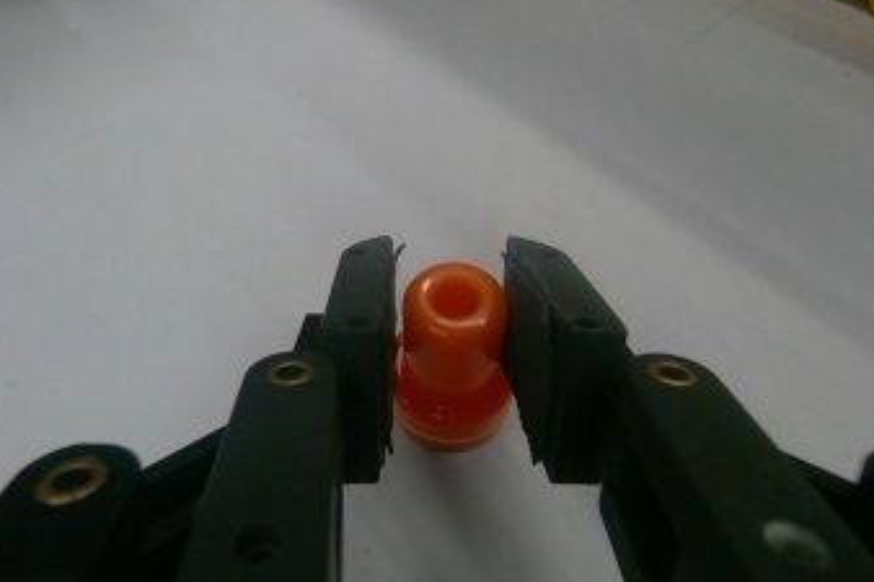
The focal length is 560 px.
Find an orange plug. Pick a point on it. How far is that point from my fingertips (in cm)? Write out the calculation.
Where the fingertips would meet: pixel (449, 304), depth ≈ 11.2 cm
Orange plug: pixel (453, 394), depth ≈ 9.7 cm
Ahead = object depth - fingertip depth = 9.7 - 11.2 = -1.5 cm
Right of the fingertips ≈ 0.0 cm
Down from the fingertips ≈ 1.5 cm
Straight-line distance = sqrt(ahead^2 + right^2 + down^2) = sqrt((-1.5)^2 + 0.0^2 + 1.5^2) = 2.1 cm
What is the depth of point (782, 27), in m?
0.21
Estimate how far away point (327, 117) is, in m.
0.18
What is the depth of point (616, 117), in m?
0.18
